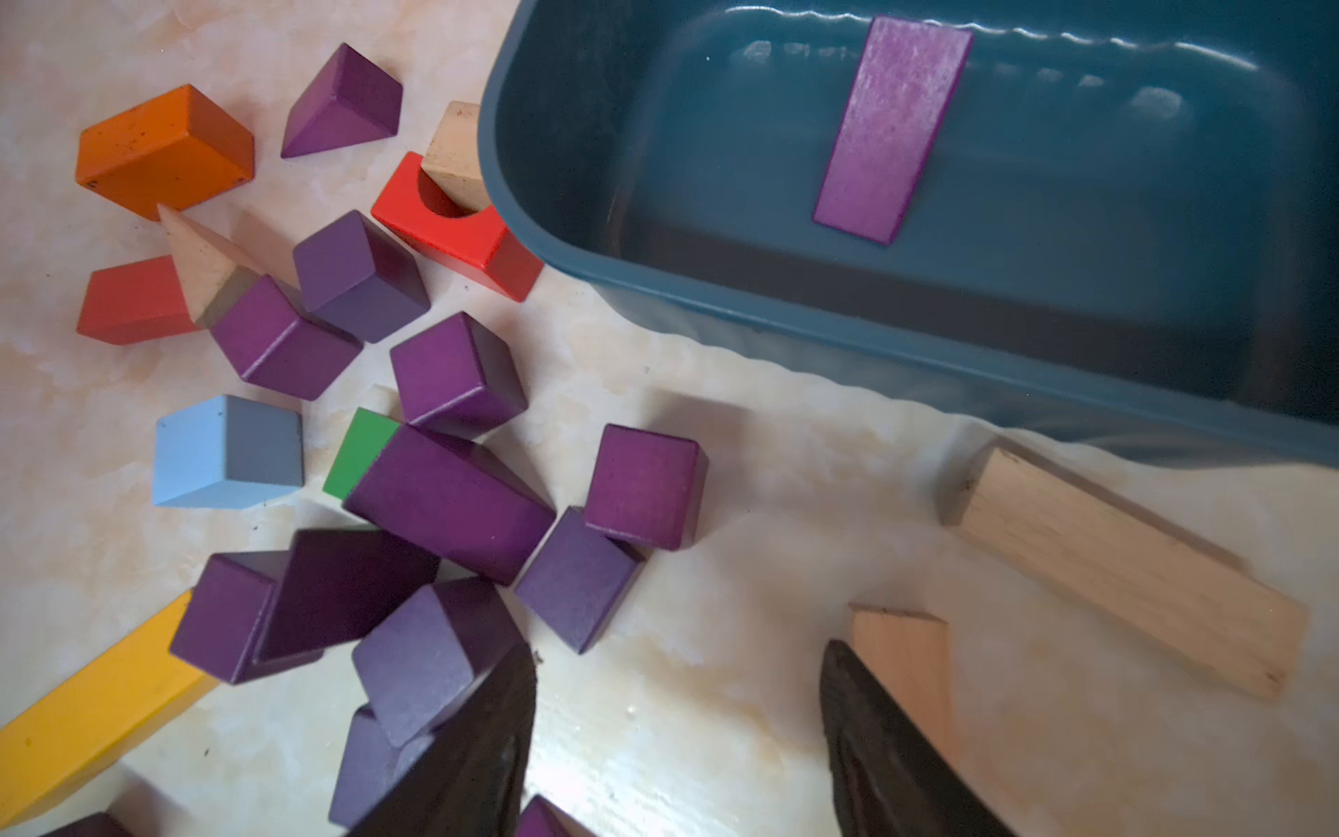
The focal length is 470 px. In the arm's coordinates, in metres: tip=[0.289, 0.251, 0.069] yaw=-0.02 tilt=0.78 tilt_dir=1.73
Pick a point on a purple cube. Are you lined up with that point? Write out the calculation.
Purple cube: pixel (436, 653)
Where the gripper would land if it went straight down: (706, 629)
Error right in the picture: about -0.074 m
Error up in the picture: about -0.004 m
Picture right, in the arm's axes = (cos(yaw), sin(yaw)) = (cos(-0.02), sin(-0.02)) = (1.000, -0.020)
Picture up, in the arm's axes = (-sin(yaw), cos(yaw)) = (0.020, 1.000)
Move = error right * picture right + error up * picture up = -0.074 * (1.000, -0.020) + (-0.004) * (0.020, 1.000) = (-0.074, -0.003) m
New position = tip + move = (0.289, 0.251) + (-0.074, -0.003) = (0.215, 0.248) m
Distance to move = sqrt((-0.074)^2 + (-0.003)^2) = 0.074 m
Lined up (within 0.02 m)? 0.074 >= 0.02, so no
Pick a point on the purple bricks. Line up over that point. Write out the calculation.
Purple bricks: pixel (449, 499)
Where the gripper would land if it went straight down: (706, 629)
Error right in the picture: about -0.079 m
Error up in the picture: about 0.036 m
Picture right, in the arm's axes = (cos(yaw), sin(yaw)) = (cos(-0.02), sin(-0.02)) = (1.000, -0.020)
Picture up, in the arm's axes = (-sin(yaw), cos(yaw)) = (0.020, 1.000)
Move = error right * picture right + error up * picture up = -0.079 * (1.000, -0.020) + 0.036 * (0.020, 1.000) = (-0.078, 0.038) m
New position = tip + move = (0.289, 0.251) + (-0.078, 0.038) = (0.211, 0.289) m
Distance to move = sqrt((-0.078)^2 + 0.038^2) = 0.087 m
Already lined up (within 0.02 m)? 0.087 >= 0.02, so no
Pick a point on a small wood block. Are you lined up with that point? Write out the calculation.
Small wood block: pixel (899, 653)
Where the gripper would land if it went straight down: (706, 629)
Error right in the picture: about 0.053 m
Error up in the picture: about -0.002 m
Picture right, in the arm's axes = (cos(yaw), sin(yaw)) = (cos(-0.02), sin(-0.02)) = (1.000, -0.020)
Picture up, in the arm's axes = (-sin(yaw), cos(yaw)) = (0.020, 1.000)
Move = error right * picture right + error up * picture up = 0.053 * (1.000, -0.020) + (-0.002) * (0.020, 1.000) = (0.053, -0.003) m
New position = tip + move = (0.289, 0.251) + (0.053, -0.003) = (0.342, 0.248) m
Distance to move = sqrt(0.053^2 + (-0.003)^2) = 0.053 m
Lined up (within 0.02 m)? 0.053 >= 0.02, so no
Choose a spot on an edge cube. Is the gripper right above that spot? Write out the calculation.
Edge cube: pixel (644, 486)
Where the gripper would land if it went straight down: (706, 629)
Error right in the picture: about -0.015 m
Error up in the picture: about 0.039 m
Picture right, in the arm's axes = (cos(yaw), sin(yaw)) = (cos(-0.02), sin(-0.02)) = (1.000, -0.020)
Picture up, in the arm's axes = (-sin(yaw), cos(yaw)) = (0.020, 1.000)
Move = error right * picture right + error up * picture up = -0.015 * (1.000, -0.020) + 0.039 * (0.020, 1.000) = (-0.014, 0.039) m
New position = tip + move = (0.289, 0.251) + (-0.014, 0.039) = (0.275, 0.290) m
Distance to move = sqrt((-0.014)^2 + 0.039^2) = 0.041 m
Lined up (within 0.02 m)? 0.041 >= 0.02, so no
